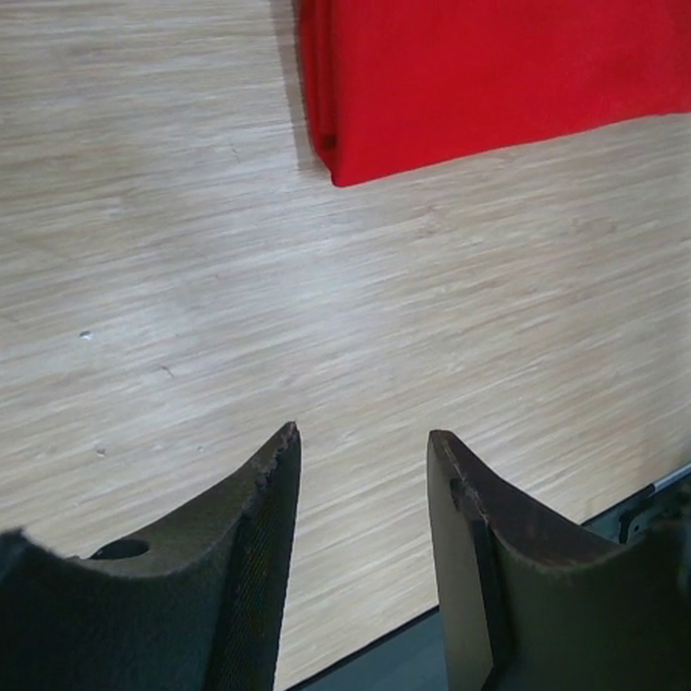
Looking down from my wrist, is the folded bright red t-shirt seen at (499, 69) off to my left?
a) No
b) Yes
a
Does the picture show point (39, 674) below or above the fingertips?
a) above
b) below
b
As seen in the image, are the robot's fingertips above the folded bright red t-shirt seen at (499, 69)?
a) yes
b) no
b
